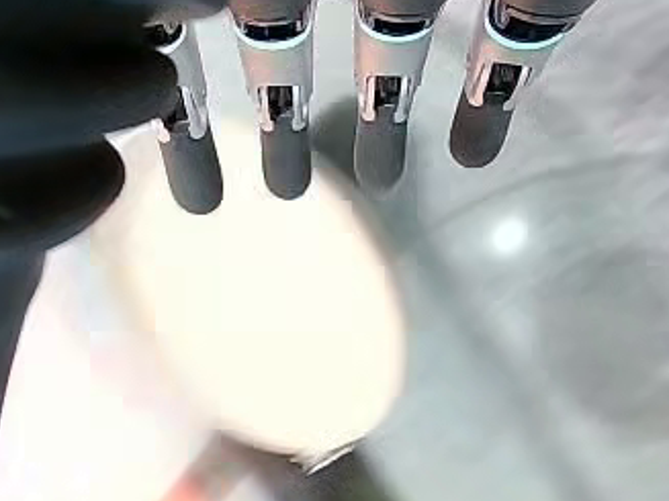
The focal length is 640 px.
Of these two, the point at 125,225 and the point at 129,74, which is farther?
the point at 125,225

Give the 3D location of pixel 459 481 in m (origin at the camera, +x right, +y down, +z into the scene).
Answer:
(0.171, 0.315, 0.853)

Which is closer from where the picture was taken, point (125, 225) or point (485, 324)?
point (125, 225)

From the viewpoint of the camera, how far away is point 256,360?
1.255ft

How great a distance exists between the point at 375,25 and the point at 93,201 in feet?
0.275

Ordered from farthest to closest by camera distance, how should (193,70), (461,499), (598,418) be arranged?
(461,499)
(598,418)
(193,70)

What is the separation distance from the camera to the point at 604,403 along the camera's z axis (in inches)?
28.27

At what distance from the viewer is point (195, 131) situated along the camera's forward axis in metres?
0.135

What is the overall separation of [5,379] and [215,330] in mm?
326

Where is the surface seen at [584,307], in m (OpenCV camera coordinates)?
(0.266, 0.063, 0.695)

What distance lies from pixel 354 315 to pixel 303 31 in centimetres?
20.3

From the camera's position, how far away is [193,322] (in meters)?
0.398

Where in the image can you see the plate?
(260, 322)

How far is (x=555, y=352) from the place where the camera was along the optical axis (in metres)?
0.728

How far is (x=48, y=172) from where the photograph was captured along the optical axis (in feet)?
0.192

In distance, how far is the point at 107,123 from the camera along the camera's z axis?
63 millimetres

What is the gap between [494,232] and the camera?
28.34 inches

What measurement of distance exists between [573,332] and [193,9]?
70.7 cm
